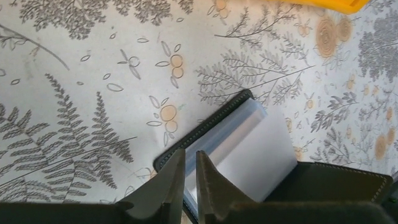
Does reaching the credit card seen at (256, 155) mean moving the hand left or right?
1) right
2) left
1) right
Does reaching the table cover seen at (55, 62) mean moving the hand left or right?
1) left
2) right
1) left
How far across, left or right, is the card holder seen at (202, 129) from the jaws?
right by 0.3 inches
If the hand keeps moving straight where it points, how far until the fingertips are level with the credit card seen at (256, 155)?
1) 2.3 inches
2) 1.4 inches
2) 1.4 inches
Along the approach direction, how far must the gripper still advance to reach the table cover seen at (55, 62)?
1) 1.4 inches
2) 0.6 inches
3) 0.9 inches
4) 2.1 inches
1) 1.4 inches
